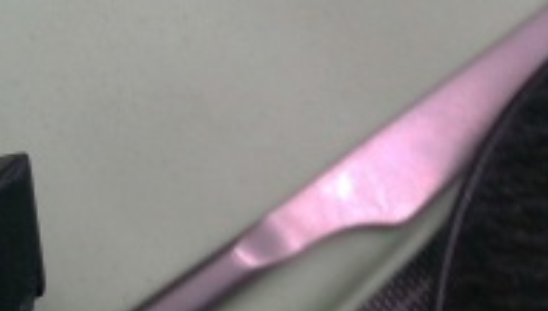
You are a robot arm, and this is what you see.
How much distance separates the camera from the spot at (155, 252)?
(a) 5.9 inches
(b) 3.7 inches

a

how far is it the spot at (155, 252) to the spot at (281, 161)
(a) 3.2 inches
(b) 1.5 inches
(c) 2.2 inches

b

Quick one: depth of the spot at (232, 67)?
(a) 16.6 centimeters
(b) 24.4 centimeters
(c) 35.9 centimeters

a

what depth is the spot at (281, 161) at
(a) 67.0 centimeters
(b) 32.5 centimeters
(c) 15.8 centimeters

c

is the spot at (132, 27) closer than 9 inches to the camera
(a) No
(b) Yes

b

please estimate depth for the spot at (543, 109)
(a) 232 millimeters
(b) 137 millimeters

b

